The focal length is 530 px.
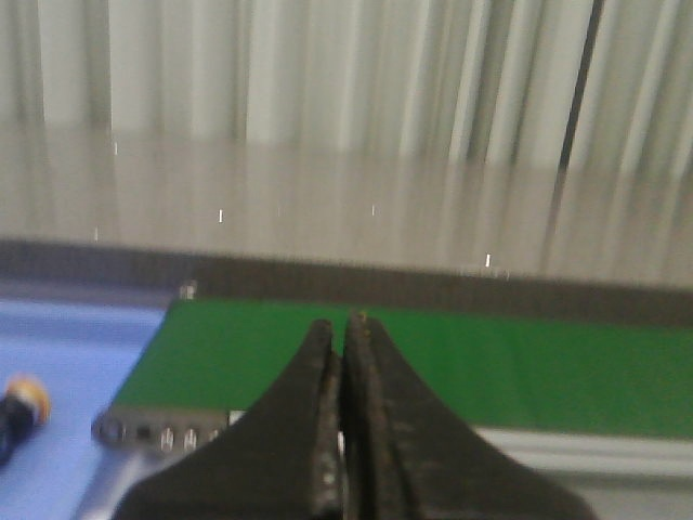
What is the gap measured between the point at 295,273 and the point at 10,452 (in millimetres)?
263

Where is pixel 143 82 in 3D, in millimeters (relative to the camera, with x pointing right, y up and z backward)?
(-416, 312, -1091)

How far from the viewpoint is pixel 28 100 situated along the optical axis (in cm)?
112.8

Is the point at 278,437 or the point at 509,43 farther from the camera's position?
the point at 509,43

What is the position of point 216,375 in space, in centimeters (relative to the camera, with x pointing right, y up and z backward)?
(-9.0, -9.6, -36.7)

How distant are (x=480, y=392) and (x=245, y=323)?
7.56 inches

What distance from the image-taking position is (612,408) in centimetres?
36.5

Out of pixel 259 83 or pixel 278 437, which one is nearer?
pixel 278 437

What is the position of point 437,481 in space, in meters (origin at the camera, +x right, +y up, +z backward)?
(0.010, -0.028, -0.061)

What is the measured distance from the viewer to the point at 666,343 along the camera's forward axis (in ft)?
1.488

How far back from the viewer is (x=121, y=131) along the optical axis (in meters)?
1.120

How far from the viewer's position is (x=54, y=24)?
1063mm

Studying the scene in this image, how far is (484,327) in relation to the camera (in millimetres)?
462

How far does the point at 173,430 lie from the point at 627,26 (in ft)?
3.789

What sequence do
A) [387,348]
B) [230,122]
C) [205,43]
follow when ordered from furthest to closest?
[230,122] > [205,43] > [387,348]

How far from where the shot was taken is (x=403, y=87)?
3.637 ft

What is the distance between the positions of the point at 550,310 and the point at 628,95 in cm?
79.8

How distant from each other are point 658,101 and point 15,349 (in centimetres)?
122.3

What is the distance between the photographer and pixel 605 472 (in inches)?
13.77

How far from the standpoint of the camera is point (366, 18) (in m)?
1.069

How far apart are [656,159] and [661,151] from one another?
0.066 feet

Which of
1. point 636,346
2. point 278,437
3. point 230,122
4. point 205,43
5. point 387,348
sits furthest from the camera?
point 230,122

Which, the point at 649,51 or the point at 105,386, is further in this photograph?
the point at 649,51
